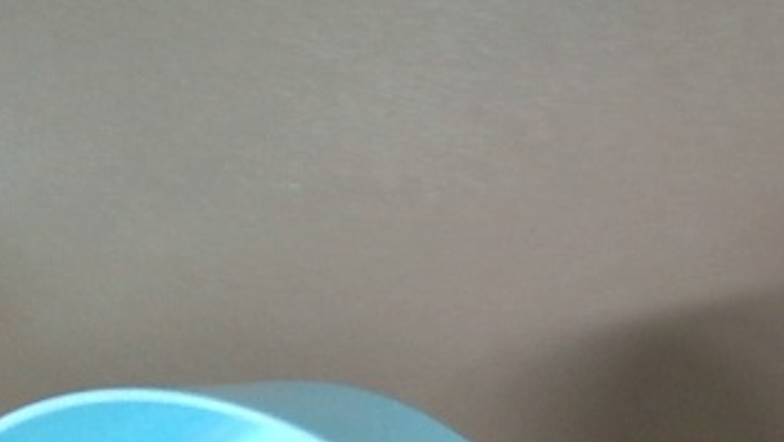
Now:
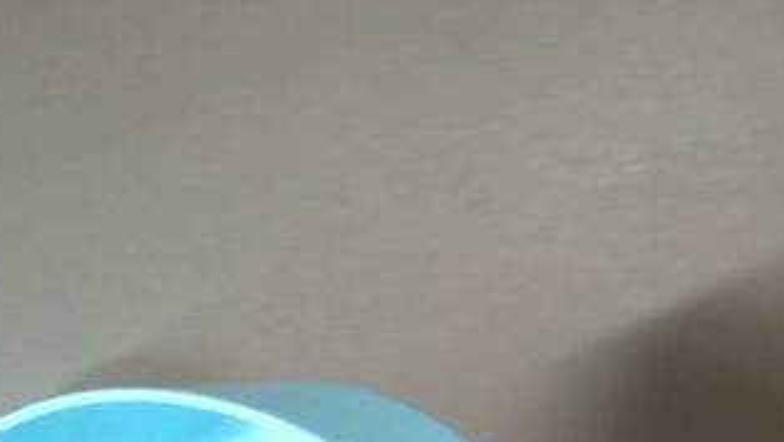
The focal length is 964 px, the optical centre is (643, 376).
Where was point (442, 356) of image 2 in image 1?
[111, 315]
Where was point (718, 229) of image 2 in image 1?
[368, 259]
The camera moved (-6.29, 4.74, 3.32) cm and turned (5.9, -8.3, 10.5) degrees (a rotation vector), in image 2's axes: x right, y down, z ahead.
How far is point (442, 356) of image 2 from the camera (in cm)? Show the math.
Same point in image 1: (111, 315)
Lens distortion: small
Corrected for the turn = (111, 315) rotated by (-5.9, 8.3, -10.5) degrees = (285, 494)
Disparity in x = 285 − 442 = -157 px
Pixels from centre = 285 − 643 = -358 px
Depth = (focal length × move right − pixels from centre × move ahead) / disparity = (964 × (-6.29) − (-358) × 3.32) / (-157) = (-6063.56 − (-1188.56)) / (-157) = -4875 / (-157) = 31.1 cm
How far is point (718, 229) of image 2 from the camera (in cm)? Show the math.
Same point in image 1: (368, 259)
Lens distortion: small
Corrected for the turn = (368, 259) rotated by (-5.9, 8.3, -10.5) degrees = (507, 398)
Disparity in x = 507 − 718 = -211 px
Pixels from centre = 507 − 643 = -136 px
Depth = (focal length × move right − pixels from centre × move ahead) / disparity = (964 × (-6.29) − (-136) × 3.32) / (-211) = (-6063.56 − (-451.52)) / (-211) = -5612.04 / (-211) = 26.6 cm
